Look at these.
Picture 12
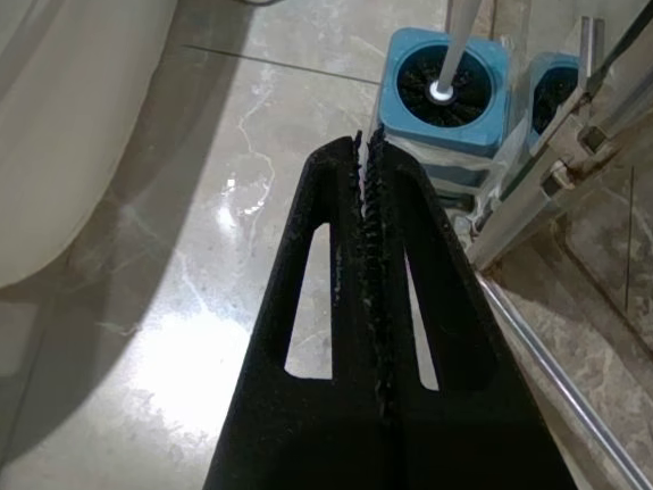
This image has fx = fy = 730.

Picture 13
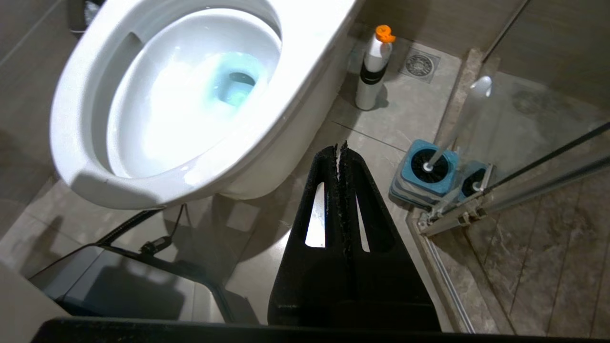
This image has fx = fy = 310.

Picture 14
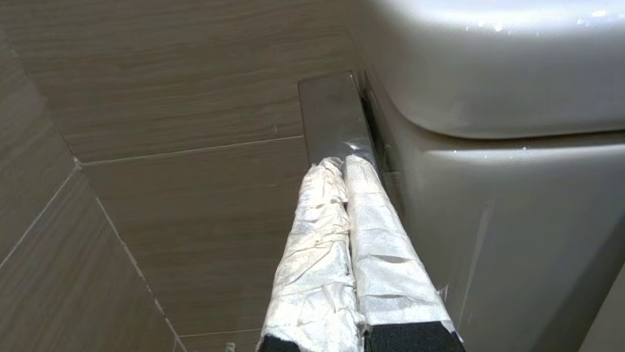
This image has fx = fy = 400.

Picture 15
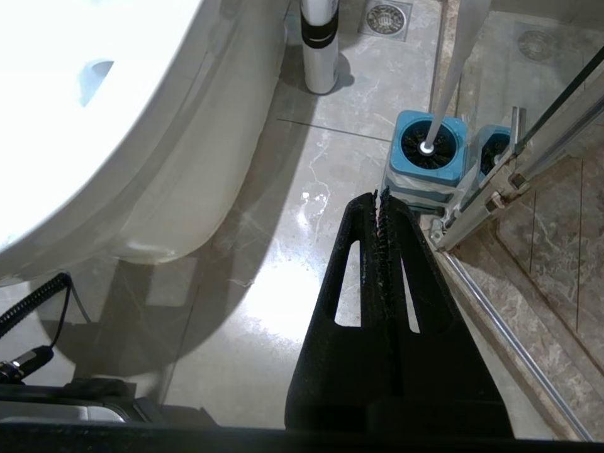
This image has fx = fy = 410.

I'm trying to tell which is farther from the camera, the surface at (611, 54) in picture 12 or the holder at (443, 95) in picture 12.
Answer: the holder at (443, 95) in picture 12
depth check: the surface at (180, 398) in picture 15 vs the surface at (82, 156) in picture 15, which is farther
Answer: the surface at (180, 398) in picture 15
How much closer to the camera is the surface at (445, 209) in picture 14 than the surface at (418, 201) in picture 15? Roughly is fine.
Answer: 51 cm
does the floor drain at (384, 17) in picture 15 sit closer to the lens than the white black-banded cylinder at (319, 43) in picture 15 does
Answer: nope
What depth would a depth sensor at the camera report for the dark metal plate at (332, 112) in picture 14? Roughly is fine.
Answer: 16 cm
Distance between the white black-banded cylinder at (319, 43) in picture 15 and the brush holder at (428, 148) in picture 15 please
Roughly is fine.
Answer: 26 cm
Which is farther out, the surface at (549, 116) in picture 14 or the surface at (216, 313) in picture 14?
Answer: the surface at (216, 313) in picture 14
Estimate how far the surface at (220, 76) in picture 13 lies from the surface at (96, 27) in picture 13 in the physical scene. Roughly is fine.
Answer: 23 cm
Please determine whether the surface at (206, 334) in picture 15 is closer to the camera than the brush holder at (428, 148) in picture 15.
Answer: nope
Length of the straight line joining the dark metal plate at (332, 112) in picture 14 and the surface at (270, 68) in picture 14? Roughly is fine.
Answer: 21 cm
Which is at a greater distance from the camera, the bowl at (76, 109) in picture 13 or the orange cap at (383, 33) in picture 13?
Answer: the orange cap
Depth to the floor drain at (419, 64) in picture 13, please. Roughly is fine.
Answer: 93 cm
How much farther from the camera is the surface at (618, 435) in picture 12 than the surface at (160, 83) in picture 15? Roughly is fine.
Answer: 32 cm
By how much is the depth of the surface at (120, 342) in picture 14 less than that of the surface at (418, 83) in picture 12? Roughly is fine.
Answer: 18 cm
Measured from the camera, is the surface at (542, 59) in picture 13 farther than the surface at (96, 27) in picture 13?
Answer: yep
